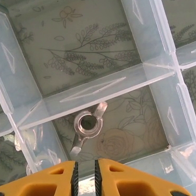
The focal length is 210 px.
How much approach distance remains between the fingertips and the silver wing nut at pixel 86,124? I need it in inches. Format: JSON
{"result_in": 2.0}
